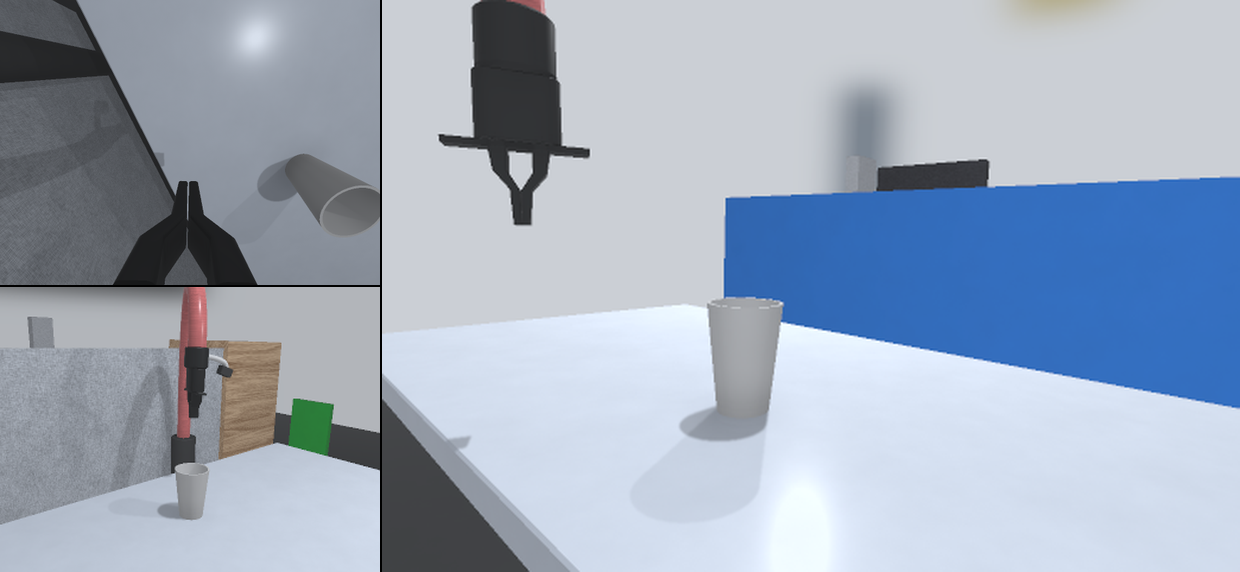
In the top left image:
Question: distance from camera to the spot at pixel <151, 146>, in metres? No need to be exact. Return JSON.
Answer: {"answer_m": 0.29}

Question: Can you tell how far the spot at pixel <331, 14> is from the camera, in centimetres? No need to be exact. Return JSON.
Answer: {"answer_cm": 24}

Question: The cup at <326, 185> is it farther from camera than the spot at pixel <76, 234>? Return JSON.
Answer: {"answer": false}

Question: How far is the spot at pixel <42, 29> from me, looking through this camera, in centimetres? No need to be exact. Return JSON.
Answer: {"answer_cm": 63}

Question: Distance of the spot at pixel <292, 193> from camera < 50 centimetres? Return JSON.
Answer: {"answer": true}

